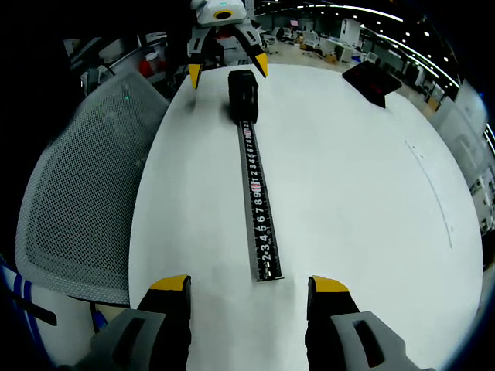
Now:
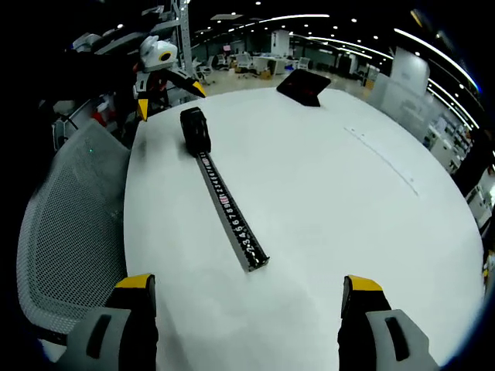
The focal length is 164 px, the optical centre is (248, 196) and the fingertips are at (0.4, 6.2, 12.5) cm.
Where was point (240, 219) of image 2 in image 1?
[266, 217]
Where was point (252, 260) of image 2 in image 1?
[264, 271]
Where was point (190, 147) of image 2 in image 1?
[233, 112]
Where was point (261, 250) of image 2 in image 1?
[278, 262]
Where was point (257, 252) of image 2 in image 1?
[272, 264]
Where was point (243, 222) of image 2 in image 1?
[269, 222]
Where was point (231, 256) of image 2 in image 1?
[243, 258]
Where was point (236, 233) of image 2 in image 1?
[257, 232]
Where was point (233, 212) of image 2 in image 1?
[262, 206]
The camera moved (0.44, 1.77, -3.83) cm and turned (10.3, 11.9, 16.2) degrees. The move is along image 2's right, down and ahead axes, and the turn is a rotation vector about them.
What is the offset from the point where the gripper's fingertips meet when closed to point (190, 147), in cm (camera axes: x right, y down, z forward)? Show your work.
Same point in image 1: (233, 112)
Lens distortion: small
Corrected for the turn = (233, 112) rotated by (-10.3, -11.9, -16.2) degrees = (181, 155)
Shift in x = 181 - 190 = -9 px, too small to triangulate
Depth by eye ≈ 29.8 cm
Right of the camera ≈ -11.4 cm
Down from the camera ≈ -9.6 cm
From the fingertips = (right, down, depth) - fingertips = (-11.4, -9.6, 29.8) - (0.4, 6.2, 12.5) = (-11.8, -15.8, 17.3) cm
Is that point where the fingertips would close? no
